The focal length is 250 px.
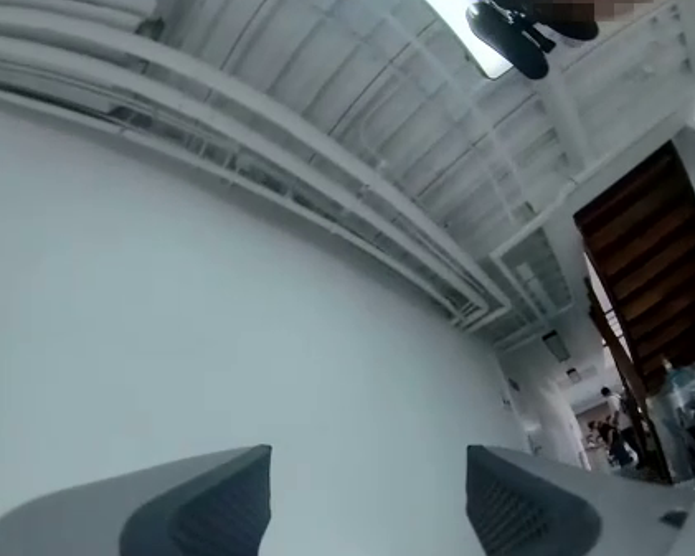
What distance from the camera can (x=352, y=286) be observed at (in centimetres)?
152.2

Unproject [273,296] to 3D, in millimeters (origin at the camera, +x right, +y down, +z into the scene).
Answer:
(-318, 72, 1054)

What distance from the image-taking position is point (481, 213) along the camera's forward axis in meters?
1.842

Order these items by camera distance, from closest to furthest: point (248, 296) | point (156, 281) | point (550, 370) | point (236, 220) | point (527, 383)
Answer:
1. point (156, 281)
2. point (248, 296)
3. point (236, 220)
4. point (527, 383)
5. point (550, 370)

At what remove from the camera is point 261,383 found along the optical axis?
2.443 ft

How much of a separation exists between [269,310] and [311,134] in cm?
83.8

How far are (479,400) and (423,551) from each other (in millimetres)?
1303

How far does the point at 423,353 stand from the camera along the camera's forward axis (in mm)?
1527

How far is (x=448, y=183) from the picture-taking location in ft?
5.531

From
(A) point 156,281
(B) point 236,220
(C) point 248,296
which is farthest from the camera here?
(B) point 236,220

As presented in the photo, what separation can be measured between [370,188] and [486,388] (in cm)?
183.8

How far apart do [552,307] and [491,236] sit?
1325 mm

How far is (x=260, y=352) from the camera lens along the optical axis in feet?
2.710

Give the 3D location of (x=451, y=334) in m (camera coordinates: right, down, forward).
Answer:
(0.926, 0.480, 2.062)

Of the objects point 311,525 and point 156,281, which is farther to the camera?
point 156,281

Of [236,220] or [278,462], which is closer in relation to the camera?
[278,462]

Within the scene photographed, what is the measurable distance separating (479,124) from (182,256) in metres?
1.777

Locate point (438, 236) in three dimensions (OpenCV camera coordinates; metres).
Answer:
(0.585, -0.282, 1.588)

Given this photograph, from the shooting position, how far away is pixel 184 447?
1.571ft

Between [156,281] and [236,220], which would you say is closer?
[156,281]

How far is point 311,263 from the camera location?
1409mm

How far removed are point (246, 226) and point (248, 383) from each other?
0.826 meters

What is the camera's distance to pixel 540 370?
3538mm
